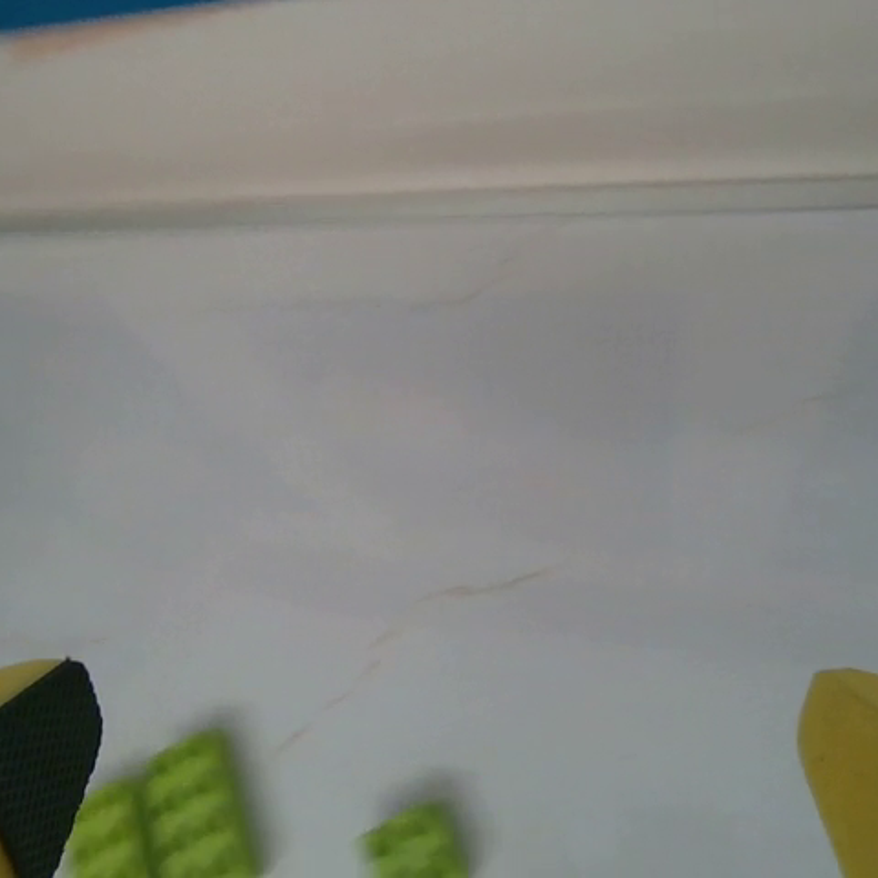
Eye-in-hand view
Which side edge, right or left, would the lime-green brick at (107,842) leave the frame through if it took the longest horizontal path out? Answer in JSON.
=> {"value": "right"}
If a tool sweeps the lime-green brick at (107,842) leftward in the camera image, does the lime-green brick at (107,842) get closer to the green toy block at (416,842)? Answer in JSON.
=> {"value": "no"}
